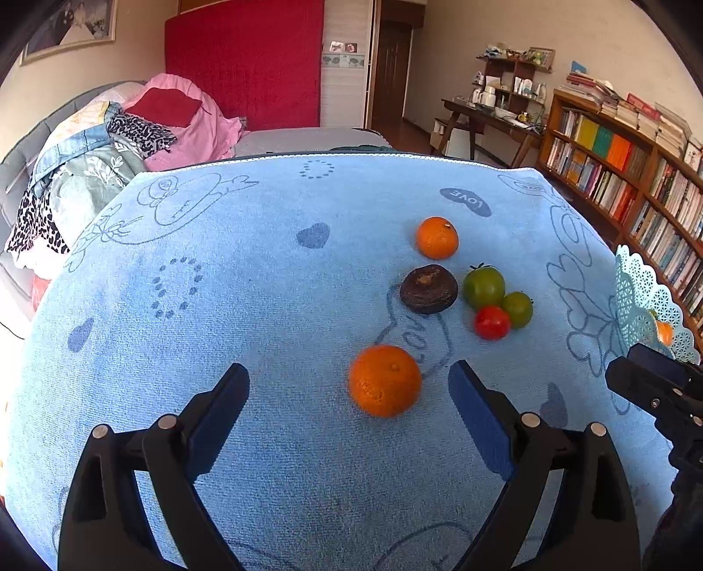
gripper aperture needed for the dark brown wrinkled fruit?
A) 2 cm B) 4 cm C) 9 cm D) 17 cm
=> B)
Quick one: depth of the red tomato at (492, 323)?
A) 12 cm B) 25 cm C) 17 cm
=> C)
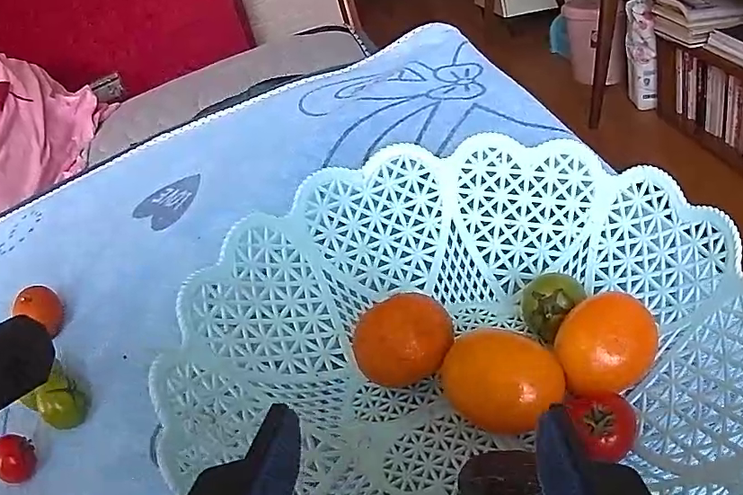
gripper aperture needed for the orange?
A) 4 cm B) 2 cm
=> A)
Quick one: depth of the fuller lattice basket?
A) 57 cm B) 26 cm C) 12 cm
=> B)
